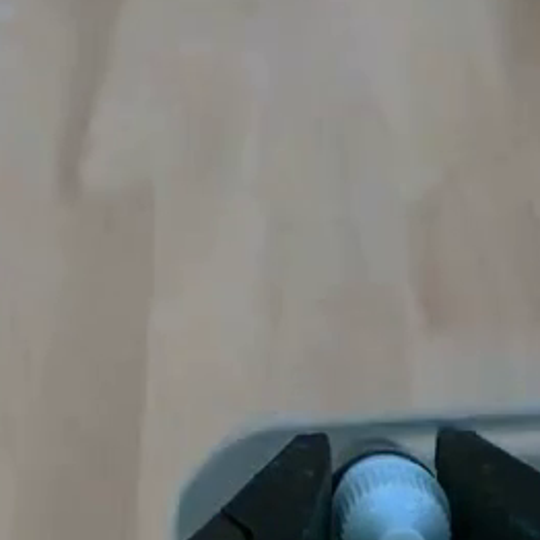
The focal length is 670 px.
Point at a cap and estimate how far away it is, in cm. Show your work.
Pixel: (390, 505)
Edge pixels: (334, 521), (448, 521)
Size in pixels = 448 − 334 = 114 px
Real size ≈ 1.5 cm
Distance from the camera = focal length × real size / size in pixels = 670 × 1.5 / 114 = 8.8 cm
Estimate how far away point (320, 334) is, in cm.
20.9
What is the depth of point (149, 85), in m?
0.254
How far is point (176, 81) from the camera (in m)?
0.252
